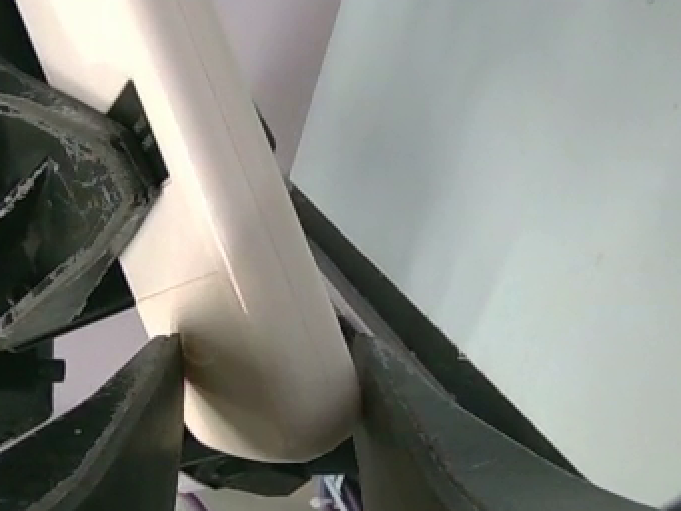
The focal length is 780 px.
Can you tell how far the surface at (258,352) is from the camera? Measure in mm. About 123 mm.
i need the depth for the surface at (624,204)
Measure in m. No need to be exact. About 0.39 m.
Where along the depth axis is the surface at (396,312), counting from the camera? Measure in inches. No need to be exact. About 22 in.
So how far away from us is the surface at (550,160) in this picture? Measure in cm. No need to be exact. About 43 cm.
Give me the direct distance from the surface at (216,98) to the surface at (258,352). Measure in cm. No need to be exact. About 4 cm.
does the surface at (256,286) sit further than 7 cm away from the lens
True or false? True.
